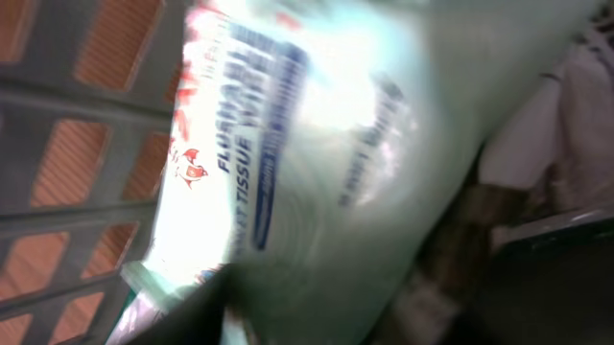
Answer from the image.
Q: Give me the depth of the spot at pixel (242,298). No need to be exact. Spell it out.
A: Nine centimetres.
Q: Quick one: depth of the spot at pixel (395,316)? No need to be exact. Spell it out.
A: Eight centimetres.
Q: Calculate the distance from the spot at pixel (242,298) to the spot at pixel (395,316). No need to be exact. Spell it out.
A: Four centimetres.
